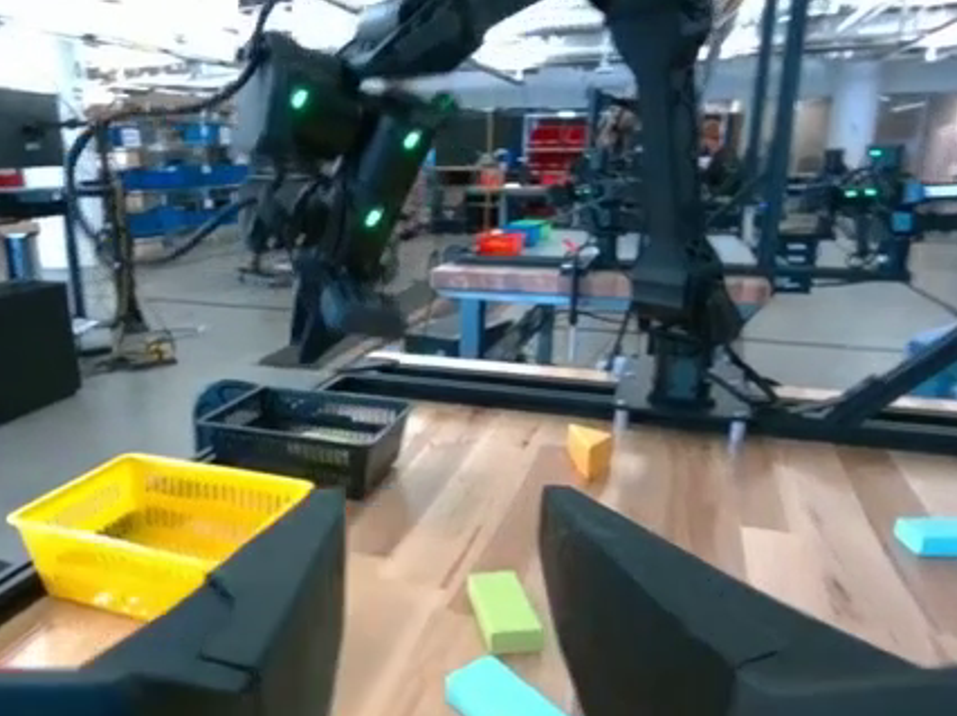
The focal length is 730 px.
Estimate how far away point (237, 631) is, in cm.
6.4
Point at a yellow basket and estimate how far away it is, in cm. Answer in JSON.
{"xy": [144, 506], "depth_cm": 52.1}
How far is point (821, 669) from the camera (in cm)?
5.7
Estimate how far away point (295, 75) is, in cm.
45.4
